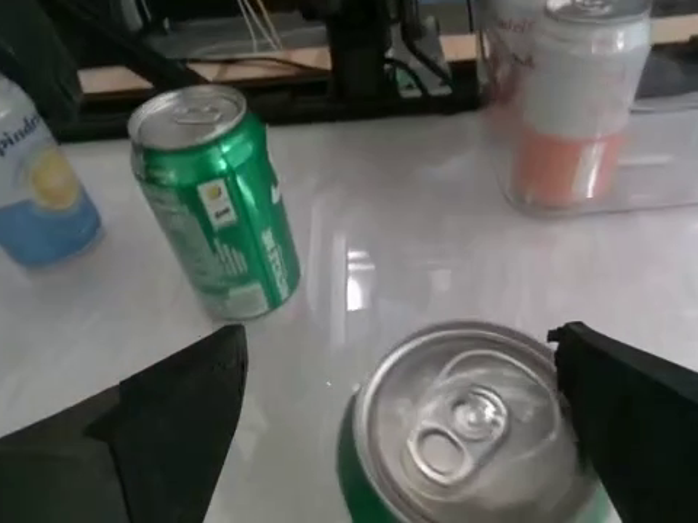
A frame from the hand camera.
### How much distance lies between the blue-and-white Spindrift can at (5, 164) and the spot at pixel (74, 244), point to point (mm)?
Roughly 68 mm

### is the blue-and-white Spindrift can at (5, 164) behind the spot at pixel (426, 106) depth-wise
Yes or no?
No

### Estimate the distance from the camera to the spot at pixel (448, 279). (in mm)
Roughly 299 mm

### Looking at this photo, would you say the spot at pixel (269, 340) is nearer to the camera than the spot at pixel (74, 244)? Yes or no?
Yes

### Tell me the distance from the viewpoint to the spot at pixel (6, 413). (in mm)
Roughly 265 mm

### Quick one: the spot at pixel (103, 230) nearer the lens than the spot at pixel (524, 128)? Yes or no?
No

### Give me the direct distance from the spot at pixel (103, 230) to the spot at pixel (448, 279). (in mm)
Roughly 267 mm

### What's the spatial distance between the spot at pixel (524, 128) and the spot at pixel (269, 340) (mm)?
Roughly 214 mm

